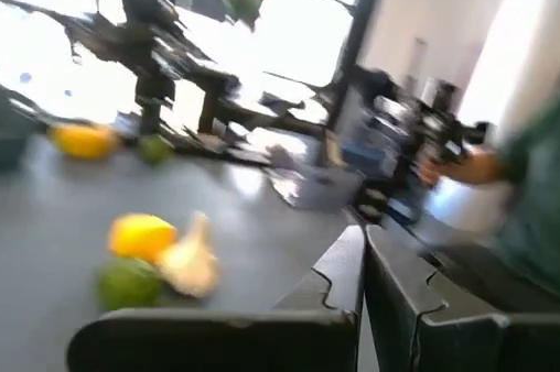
1. If the gripper pushed the green fruit at (128,277) sideways away from itself, which way would the green fruit at (128,277) slide, left or right, from the camera's view?
(A) right
(B) left
(B) left
2. Moving the papery whitish garlic bulb which way, left or right, would make it more off-centre in the picture?
(A) left
(B) right
(A) left
3. Where should a robot be, right or left of the papery whitish garlic bulb, to pull it away from the side edge of the picture it's nearest?
(A) right
(B) left
(A) right
